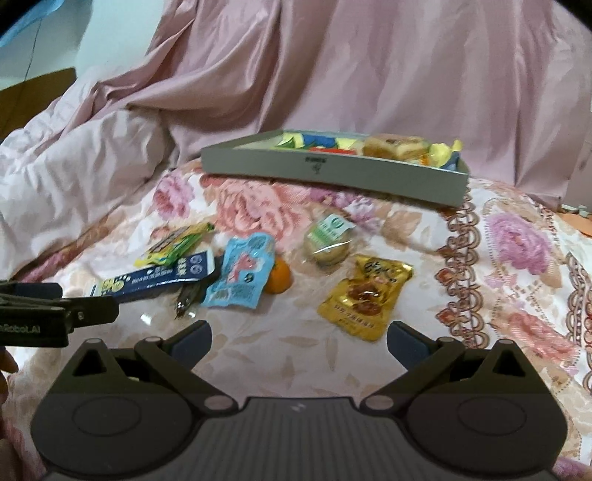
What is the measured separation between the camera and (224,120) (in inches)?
20.10

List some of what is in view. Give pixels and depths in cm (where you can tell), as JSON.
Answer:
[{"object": "small orange fruit", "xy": [279, 279], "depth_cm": 26.0}, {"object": "floral bedspread", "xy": [414, 237], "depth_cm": 28.1}, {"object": "grey tray", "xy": [333, 172], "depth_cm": 28.5}, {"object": "clear-wrapped round cake", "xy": [328, 241]}, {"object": "light-blue pouch", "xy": [242, 276], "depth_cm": 24.5}, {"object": "draped pink satin cloth", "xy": [370, 67], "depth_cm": 46.4}]

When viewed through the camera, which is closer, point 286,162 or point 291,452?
point 291,452

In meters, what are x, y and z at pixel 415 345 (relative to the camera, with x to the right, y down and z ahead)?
(0.045, 0.035, 0.097)

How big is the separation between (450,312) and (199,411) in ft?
0.797

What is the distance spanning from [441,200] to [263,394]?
243 mm

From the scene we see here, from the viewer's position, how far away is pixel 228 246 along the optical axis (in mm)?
293

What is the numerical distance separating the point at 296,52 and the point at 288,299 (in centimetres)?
49.5

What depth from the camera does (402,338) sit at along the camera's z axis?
107 mm

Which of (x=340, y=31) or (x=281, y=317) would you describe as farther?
(x=340, y=31)

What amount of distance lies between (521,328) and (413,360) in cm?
18.6

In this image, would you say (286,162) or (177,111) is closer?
(286,162)

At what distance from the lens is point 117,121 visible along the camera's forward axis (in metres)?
0.362

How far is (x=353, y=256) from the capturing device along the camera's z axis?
29.6 cm

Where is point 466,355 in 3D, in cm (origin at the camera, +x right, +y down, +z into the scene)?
(5.5, 3.2, 7.4)

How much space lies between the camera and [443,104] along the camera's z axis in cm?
44.9

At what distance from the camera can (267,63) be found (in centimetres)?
44.9

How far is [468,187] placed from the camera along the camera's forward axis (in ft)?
1.013
